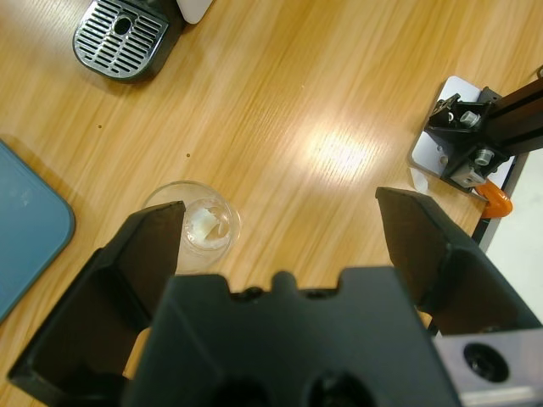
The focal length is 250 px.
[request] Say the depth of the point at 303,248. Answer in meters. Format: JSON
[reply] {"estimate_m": 0.280}
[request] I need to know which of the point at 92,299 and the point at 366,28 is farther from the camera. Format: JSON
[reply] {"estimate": "point at 366,28"}
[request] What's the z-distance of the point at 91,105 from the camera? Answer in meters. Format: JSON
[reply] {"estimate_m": 0.270}
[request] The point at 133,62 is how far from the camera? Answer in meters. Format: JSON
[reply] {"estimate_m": 0.249}
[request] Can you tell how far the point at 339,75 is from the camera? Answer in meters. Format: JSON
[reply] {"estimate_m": 0.282}
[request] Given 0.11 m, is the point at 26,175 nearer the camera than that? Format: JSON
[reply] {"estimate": false}
